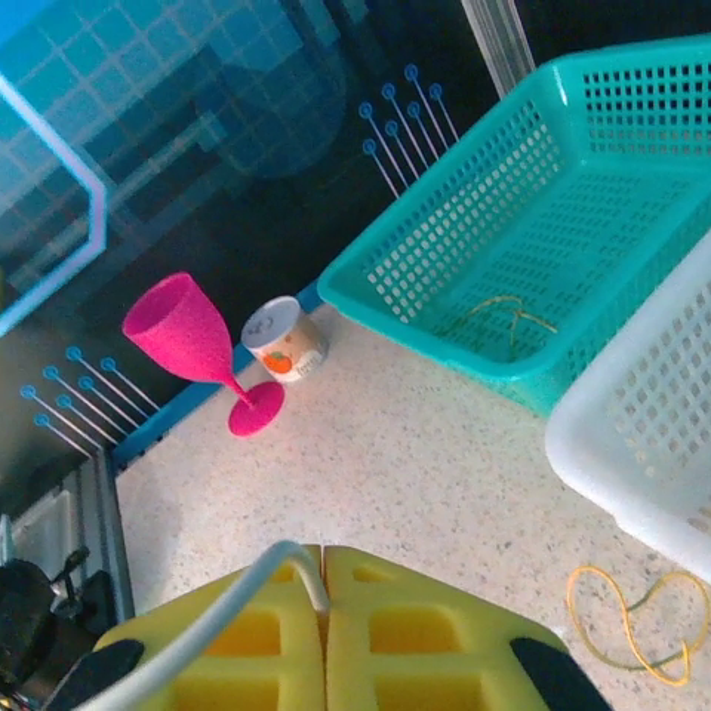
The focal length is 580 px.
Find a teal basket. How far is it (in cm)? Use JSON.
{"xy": [670, 134], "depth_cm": 51.9}
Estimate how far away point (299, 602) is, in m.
0.072
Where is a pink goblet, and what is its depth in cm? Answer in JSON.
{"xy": [193, 353], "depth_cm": 54.8}
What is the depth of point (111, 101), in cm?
60.5
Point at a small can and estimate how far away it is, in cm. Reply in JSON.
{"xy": [285, 341], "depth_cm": 59.8}
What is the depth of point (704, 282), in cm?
32.0
